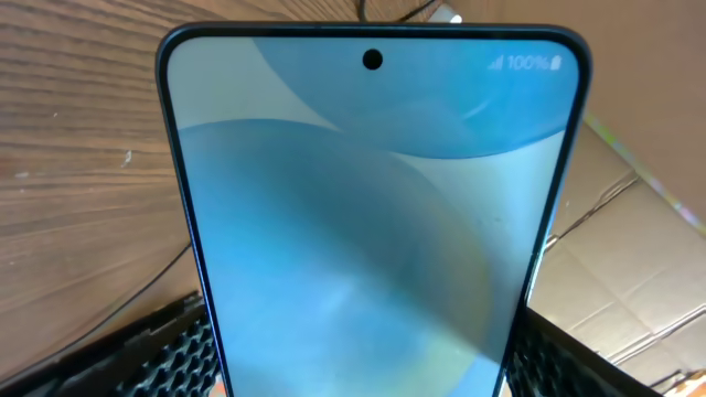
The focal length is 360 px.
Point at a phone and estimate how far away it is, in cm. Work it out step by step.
Pixel: (371, 138)
Endpoints: (185, 210), (552, 210)
Apparent span = 552 - 185 = 367 px
Physical span ≈ 6.9 cm
Distance = focal length * physical span / apparent span = 360 * 6.9 / 367 = 6.8 cm
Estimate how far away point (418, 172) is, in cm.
6.4
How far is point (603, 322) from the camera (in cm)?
87.2
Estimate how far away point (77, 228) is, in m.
0.261
